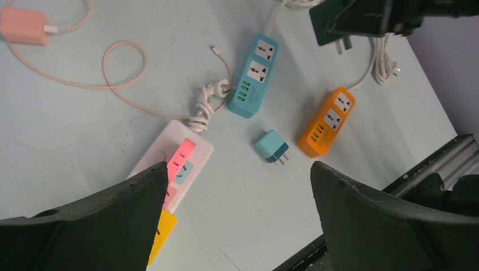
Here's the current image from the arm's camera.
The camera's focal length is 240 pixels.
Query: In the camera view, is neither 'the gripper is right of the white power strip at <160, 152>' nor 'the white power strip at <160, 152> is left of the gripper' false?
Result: yes
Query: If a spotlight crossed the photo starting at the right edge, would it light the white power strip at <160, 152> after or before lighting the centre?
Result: after
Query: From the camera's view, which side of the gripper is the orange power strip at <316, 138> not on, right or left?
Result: left
